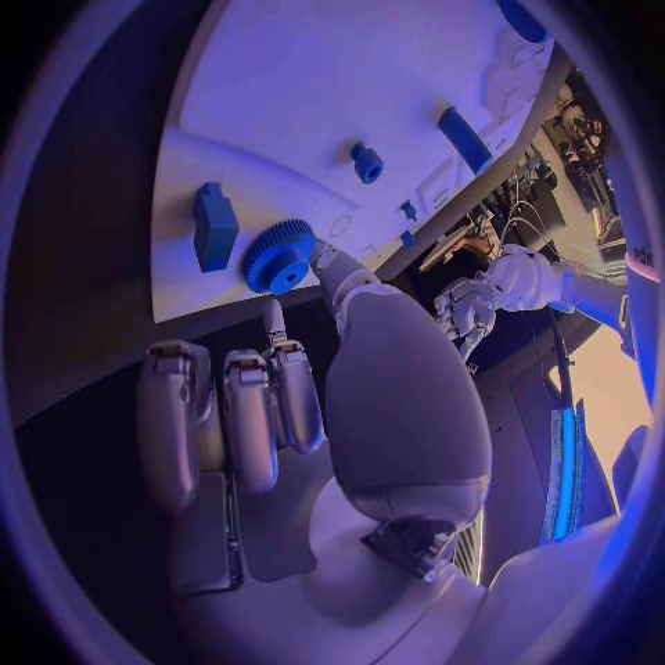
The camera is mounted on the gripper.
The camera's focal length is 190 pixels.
**Question:** From where the camera stands, is the spot at (x=435, y=254) or the gear seen at (x=281, y=256) closer?
**Answer:** It's the gear seen at (x=281, y=256).

**Question:** From where the camera stands, is the blue block seen at (x=214, y=223) or the spot at (x=348, y=225) closer?
**Answer:** It's the blue block seen at (x=214, y=223).

**Question:** From where the camera stands, is the spot at (x=301, y=178) or the spot at (x=395, y=208) closer?
**Answer:** It's the spot at (x=301, y=178).

**Question:** From where the camera stands, is the spot at (x=294, y=232) or the spot at (x=412, y=201) closer?
**Answer:** It's the spot at (x=294, y=232).

**Question:** Please tell me the depth of the spot at (x=401, y=191) as seen from the camera. Answer in meters.
**Answer:** The spot at (x=401, y=191) sits about 0.166 m away.

**Question:** How long would a straight line from the blue block seen at (x=214, y=223) to the gear seen at (x=281, y=256) be? Answer in meters.
**Answer:** It comes to 0.068 m.

